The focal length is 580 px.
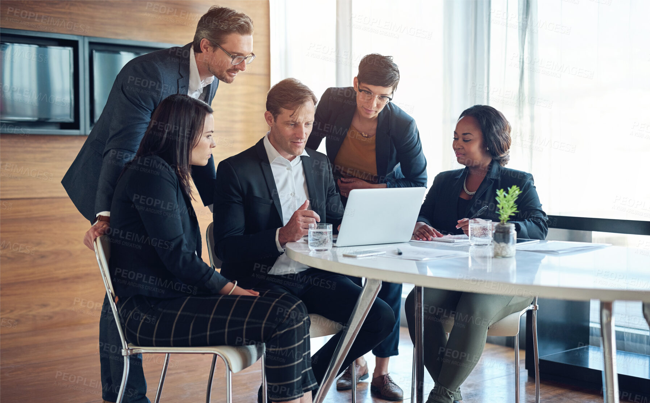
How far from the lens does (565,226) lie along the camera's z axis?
2.80m

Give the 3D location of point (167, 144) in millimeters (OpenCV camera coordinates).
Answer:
(-484, -176, 1781)

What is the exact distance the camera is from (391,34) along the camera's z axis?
150 inches

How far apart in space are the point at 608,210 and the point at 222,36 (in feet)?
6.49

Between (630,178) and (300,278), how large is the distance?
1696 mm

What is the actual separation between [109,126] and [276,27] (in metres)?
3.00

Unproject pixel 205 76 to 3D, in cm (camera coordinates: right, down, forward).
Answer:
(-48, -50, 233)

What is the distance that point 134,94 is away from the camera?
6.78ft

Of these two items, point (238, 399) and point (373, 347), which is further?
point (238, 399)

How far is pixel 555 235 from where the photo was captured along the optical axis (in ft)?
9.82

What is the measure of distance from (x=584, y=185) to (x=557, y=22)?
0.85 meters

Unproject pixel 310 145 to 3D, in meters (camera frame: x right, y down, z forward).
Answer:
(-0.07, -0.26, 2.67)

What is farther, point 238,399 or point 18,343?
point 18,343

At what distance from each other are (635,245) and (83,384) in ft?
8.84

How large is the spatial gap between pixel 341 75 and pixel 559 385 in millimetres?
2610

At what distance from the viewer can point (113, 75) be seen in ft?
13.4

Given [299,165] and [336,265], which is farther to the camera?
[299,165]

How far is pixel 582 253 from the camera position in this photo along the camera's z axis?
67.8 inches

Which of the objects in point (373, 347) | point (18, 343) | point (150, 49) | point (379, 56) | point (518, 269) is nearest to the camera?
point (518, 269)

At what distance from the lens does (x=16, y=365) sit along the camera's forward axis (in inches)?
121

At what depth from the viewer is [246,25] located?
227 centimetres

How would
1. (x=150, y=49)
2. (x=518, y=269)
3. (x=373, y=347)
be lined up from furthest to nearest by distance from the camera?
(x=150, y=49) → (x=373, y=347) → (x=518, y=269)

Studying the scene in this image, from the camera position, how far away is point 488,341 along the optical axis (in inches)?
135
